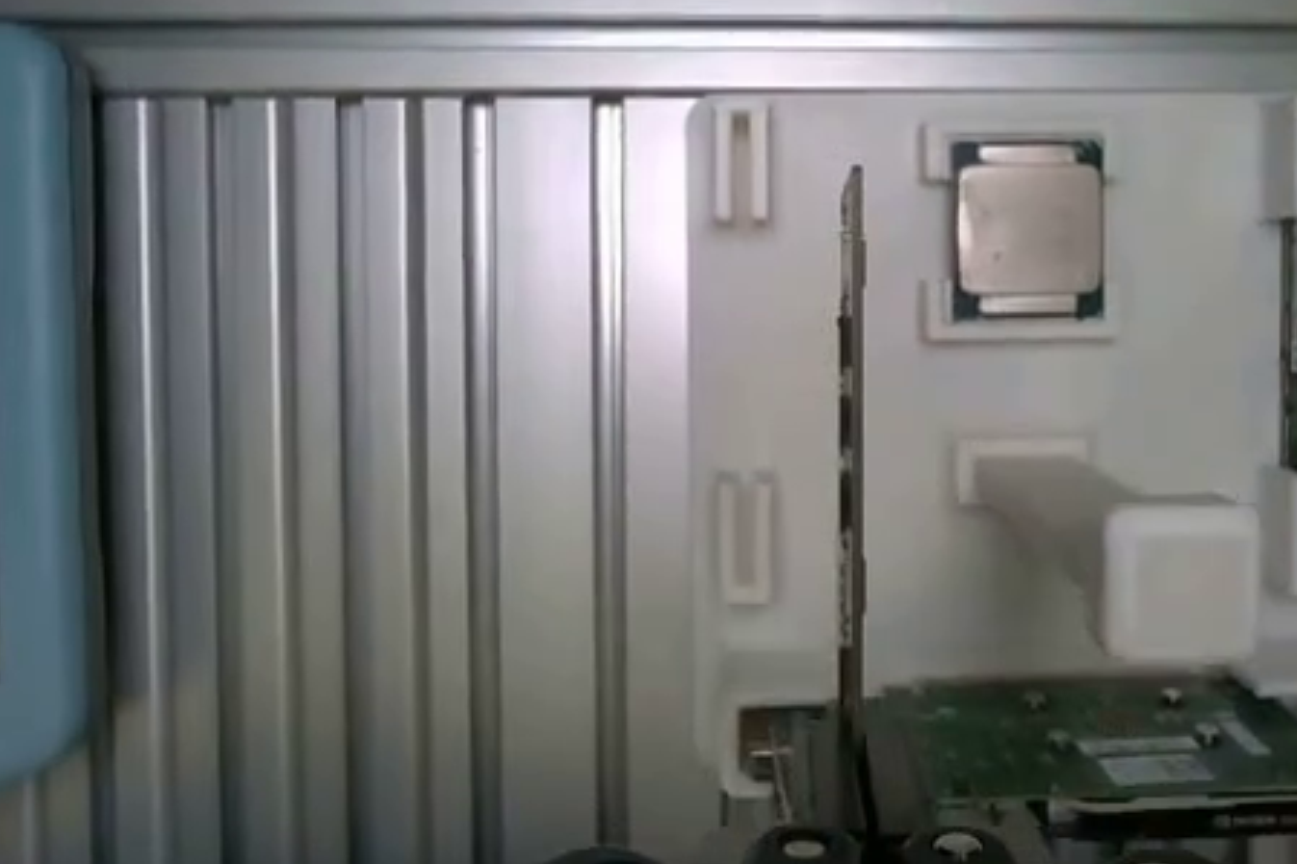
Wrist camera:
The breadth of the loose processor chip at (1026, 235) is about 4.3 centimeters.
Depth-wise, of the white holder tray at (1188, 388) and the green card at (1122, 761), the nearer is the green card.
The 3D distance between the white holder tray at (1188, 388) and the loose processor chip at (1026, 235) comes to 6.9 centimeters.
